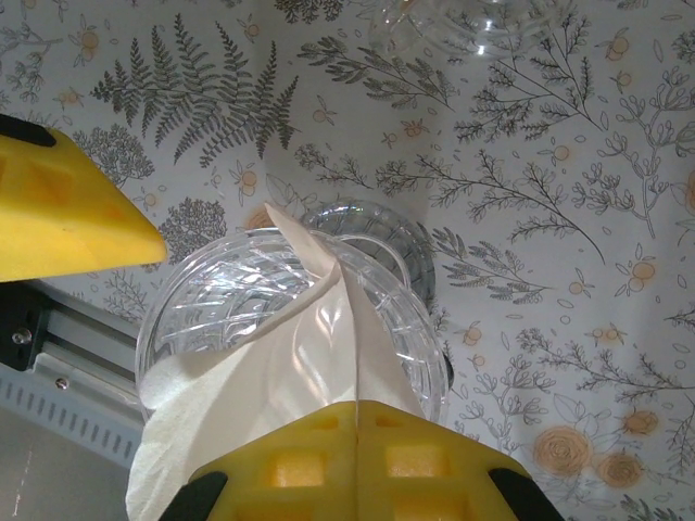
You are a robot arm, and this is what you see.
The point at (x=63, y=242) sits 0.107 m from the camera.
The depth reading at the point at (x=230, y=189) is 0.309 m.
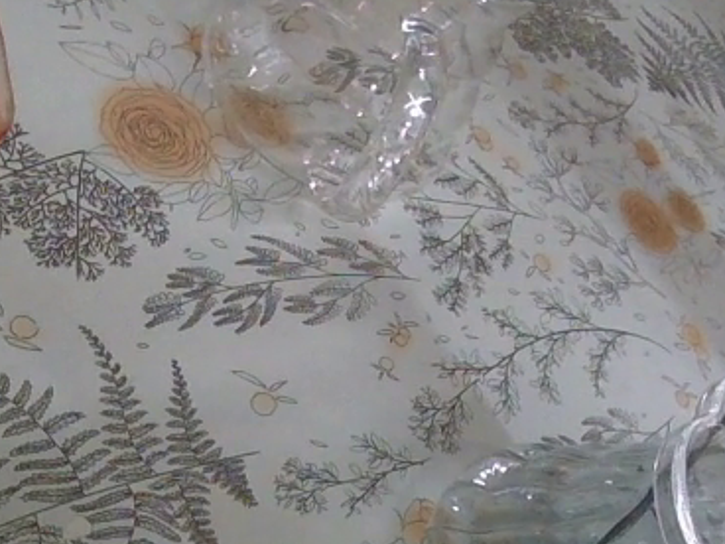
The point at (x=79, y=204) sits 0.240 m from the camera.
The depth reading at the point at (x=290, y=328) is 0.256 m.
